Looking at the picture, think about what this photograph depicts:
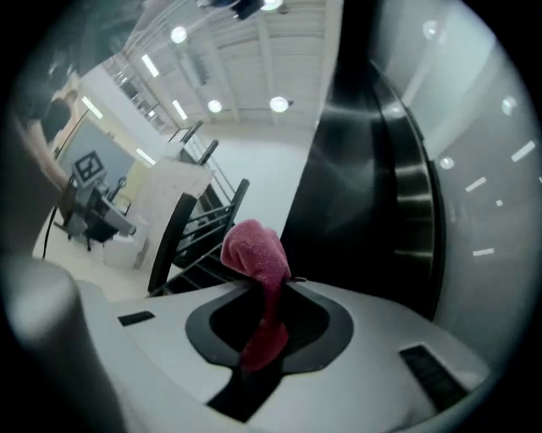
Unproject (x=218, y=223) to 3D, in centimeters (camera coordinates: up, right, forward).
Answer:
(-24.6, -103.1, 235.8)

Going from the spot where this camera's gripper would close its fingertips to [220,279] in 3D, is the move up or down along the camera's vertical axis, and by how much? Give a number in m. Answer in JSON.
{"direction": "down", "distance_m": 0.854}

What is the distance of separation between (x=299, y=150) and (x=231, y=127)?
3071 millimetres

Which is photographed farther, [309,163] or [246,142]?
[246,142]

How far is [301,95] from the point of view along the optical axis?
327.4cm

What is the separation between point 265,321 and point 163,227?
2.05 meters

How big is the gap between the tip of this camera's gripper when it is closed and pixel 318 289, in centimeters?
4.9

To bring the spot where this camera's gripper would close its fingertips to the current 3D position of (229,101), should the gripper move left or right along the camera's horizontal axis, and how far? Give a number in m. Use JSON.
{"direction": "left", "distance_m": 1.657}

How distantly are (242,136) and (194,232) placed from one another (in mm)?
4215

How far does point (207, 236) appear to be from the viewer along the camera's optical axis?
1.88 m

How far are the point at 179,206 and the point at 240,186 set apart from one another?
1409mm

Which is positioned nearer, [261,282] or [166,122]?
[261,282]

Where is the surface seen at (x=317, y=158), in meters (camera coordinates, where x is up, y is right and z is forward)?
(0.114, 0.098, 0.255)

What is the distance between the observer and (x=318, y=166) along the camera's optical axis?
24.9 centimetres

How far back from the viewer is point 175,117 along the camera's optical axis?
13.428ft

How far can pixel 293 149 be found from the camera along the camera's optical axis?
4.06m

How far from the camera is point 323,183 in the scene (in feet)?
0.77

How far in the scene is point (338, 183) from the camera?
229 millimetres

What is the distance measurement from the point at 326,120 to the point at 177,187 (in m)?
2.14

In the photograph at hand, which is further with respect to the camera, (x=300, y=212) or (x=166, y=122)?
(x=166, y=122)

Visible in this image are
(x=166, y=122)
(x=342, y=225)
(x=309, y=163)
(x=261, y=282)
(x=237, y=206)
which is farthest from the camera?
(x=166, y=122)

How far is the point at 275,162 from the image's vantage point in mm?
3913

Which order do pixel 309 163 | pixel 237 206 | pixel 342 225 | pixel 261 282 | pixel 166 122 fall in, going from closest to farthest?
pixel 261 282, pixel 342 225, pixel 309 163, pixel 237 206, pixel 166 122

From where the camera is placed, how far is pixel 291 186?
357.5cm

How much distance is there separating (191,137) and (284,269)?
525.7cm

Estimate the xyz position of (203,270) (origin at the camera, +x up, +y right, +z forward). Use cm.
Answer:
(-82.1, -94.3, 153.9)

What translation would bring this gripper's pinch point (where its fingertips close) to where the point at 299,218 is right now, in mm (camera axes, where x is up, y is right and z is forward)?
(40, 55, 114)
